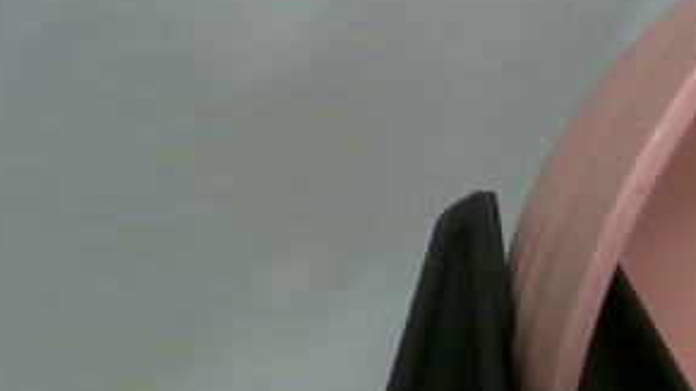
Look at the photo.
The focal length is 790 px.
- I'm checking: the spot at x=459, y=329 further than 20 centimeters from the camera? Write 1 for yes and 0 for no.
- 0
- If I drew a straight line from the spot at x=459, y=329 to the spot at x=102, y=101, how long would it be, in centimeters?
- 12.2 centimeters
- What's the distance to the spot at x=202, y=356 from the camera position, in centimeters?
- 25.8 centimeters
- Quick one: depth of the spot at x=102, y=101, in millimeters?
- 188 millimeters
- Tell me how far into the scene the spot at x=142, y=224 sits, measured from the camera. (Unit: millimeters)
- 214 millimeters
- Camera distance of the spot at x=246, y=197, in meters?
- 0.231 meters
